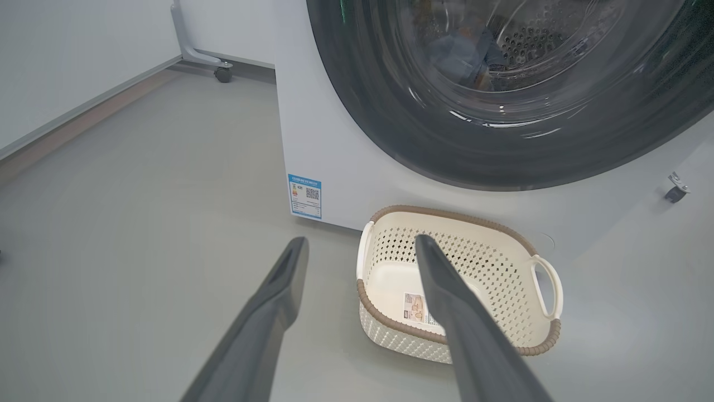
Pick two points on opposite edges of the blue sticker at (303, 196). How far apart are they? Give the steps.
True size ≈ 6.1 cm
Edges: (290, 197), (320, 196)
Size in pixels = √((320 − 290)² + (197 − 196)²) = 30 px
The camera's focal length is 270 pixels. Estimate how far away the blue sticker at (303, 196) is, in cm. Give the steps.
Distance from the camera = focal length × true size ÷ size in pixels = 270 × 6.1 ÷ 30 = 54.9 cm
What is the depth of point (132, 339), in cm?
39.8
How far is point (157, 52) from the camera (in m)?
0.860
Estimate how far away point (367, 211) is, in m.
0.533
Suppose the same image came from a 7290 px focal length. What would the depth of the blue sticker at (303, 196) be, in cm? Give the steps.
Distance from the camera = focal length × true size ÷ size in pixels = 7290 × 6.1 ÷ 30 = 1482.3 cm
